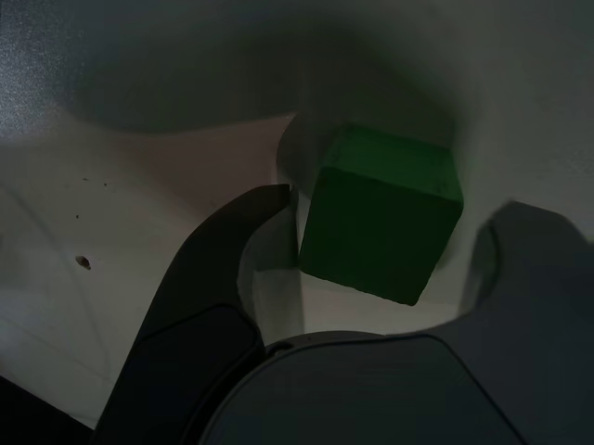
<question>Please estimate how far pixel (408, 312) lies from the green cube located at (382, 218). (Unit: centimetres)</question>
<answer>9.1 cm</answer>
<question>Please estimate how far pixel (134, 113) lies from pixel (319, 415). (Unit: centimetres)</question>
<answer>14.5 cm</answer>
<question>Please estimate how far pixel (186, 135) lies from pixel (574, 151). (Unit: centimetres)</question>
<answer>14.2 cm</answer>
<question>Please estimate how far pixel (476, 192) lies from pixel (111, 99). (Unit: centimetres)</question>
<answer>15.1 cm</answer>
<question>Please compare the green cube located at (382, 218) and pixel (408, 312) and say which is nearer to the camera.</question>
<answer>The green cube located at (382, 218)</answer>
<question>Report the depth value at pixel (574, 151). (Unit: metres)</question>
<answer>0.117 m</answer>
